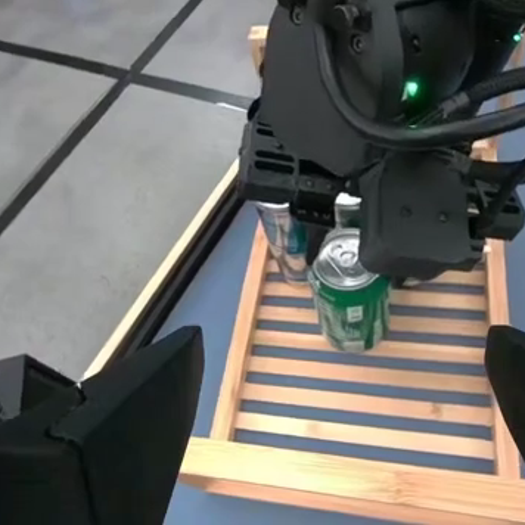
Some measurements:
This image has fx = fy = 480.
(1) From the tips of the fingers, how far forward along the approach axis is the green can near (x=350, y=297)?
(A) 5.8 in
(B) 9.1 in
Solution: (B)
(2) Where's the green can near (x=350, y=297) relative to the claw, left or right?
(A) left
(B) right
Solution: (B)
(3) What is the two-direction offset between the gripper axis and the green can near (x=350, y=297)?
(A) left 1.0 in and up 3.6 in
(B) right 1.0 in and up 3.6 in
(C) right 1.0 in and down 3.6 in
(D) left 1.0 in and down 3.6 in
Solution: (C)
